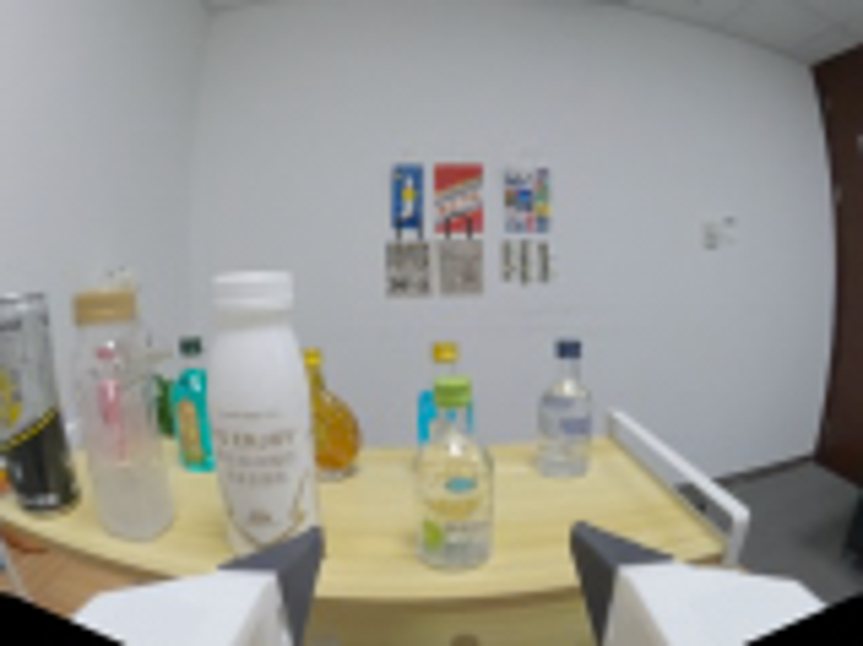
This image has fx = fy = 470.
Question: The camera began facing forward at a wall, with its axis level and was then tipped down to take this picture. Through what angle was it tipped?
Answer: 8 deg

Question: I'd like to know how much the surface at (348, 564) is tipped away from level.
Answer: 0 deg

